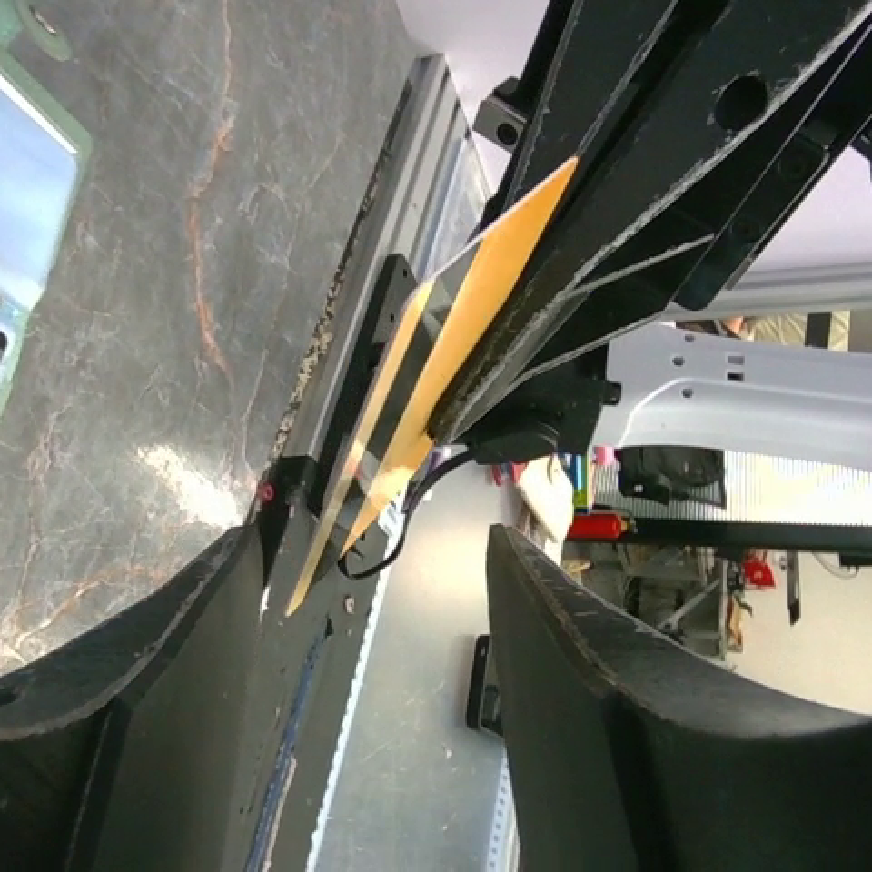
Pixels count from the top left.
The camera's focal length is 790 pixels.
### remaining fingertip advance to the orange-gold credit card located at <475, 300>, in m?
About 0.03 metres, forward only.

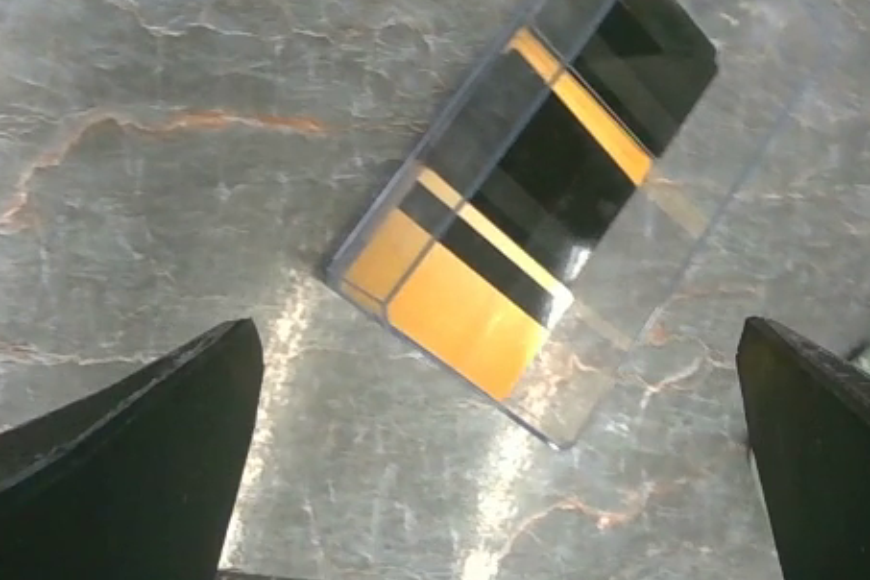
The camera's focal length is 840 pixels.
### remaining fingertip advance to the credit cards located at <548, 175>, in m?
About 0.15 metres, forward only.

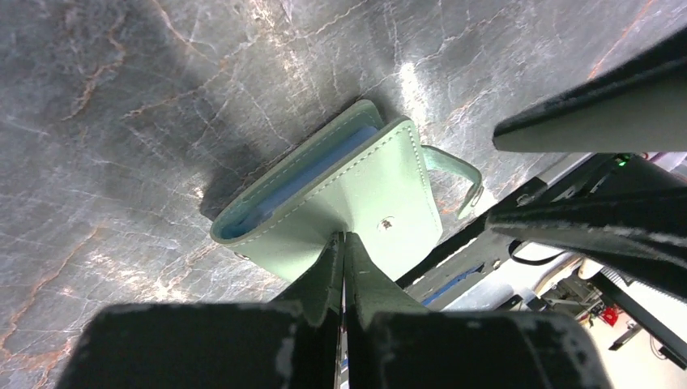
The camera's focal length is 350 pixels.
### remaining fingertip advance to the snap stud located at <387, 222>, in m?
About 0.01 metres, forward only.

